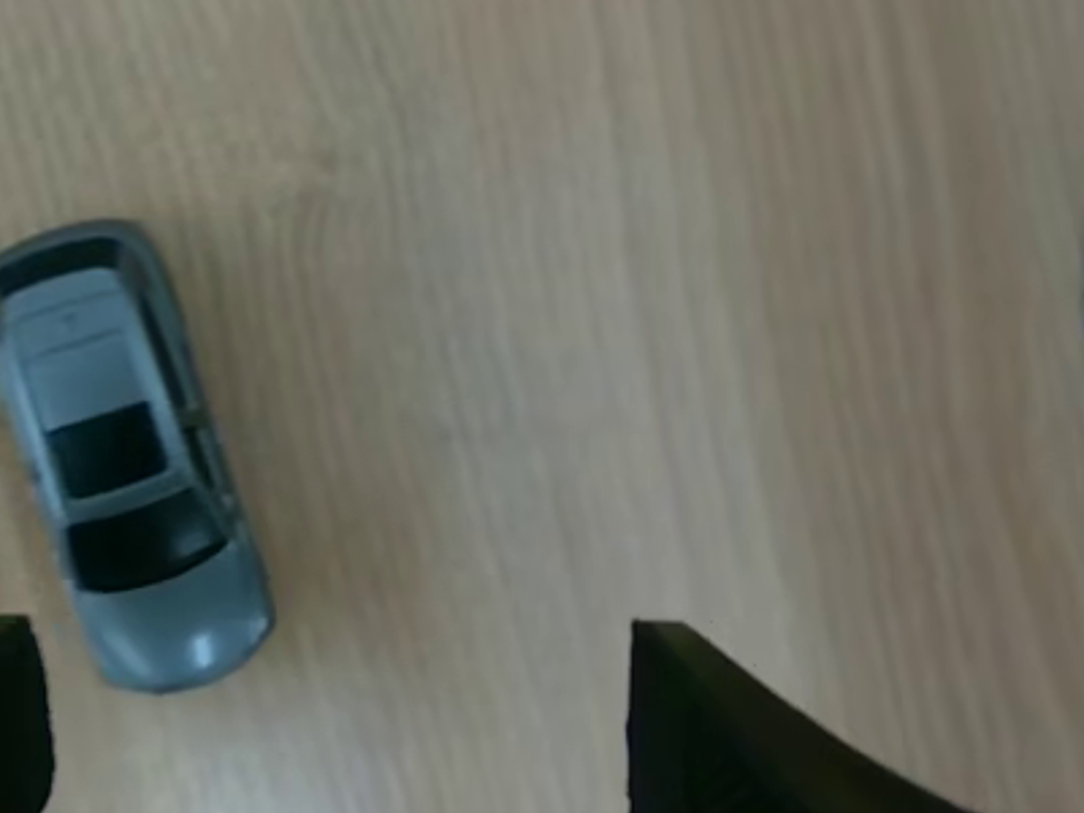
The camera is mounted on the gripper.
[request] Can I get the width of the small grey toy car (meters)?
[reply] approx. 0.024 metres
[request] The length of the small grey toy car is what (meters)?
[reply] approx. 0.067 metres
